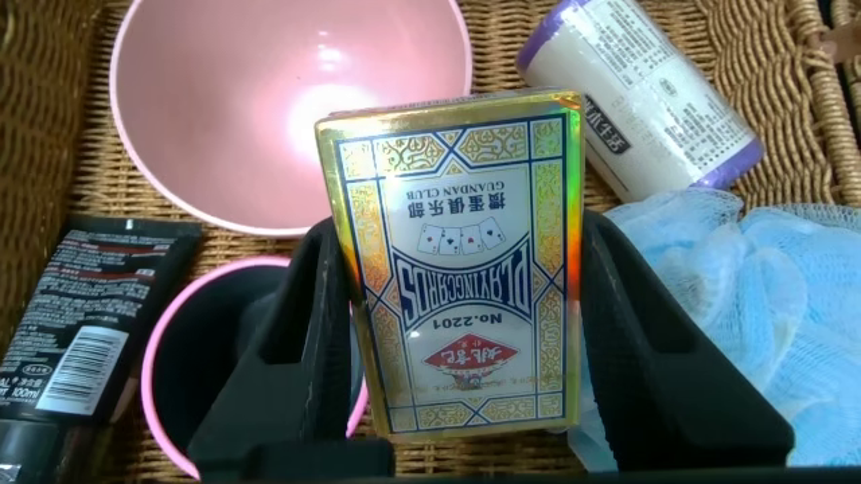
Input: gripper aperture needed for the flat beige card box, in centimetres?
Output: 6.0 centimetres
Input: I want the one farther from the camera, the flat beige card box or the pink bowl.
Output: The pink bowl
Input: If I'm looking through this camera, how far away is the pink pan, in centimetres?
Output: 19.6 centimetres
